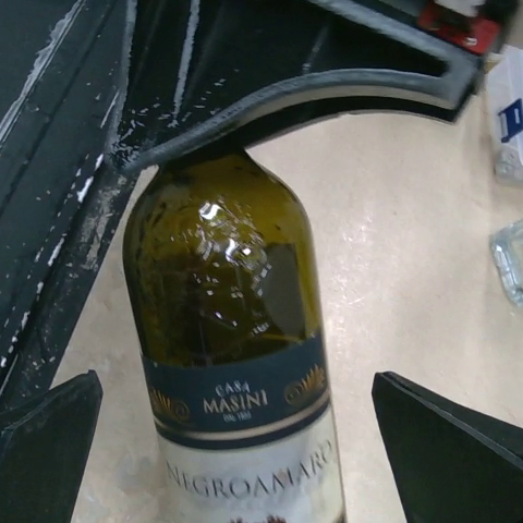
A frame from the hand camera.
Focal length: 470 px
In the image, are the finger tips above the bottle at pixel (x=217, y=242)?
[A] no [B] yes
[A] no
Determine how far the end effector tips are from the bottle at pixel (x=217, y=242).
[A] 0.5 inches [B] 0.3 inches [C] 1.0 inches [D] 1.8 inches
[D] 1.8 inches
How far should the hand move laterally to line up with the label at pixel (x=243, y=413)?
0.1 inches to the right
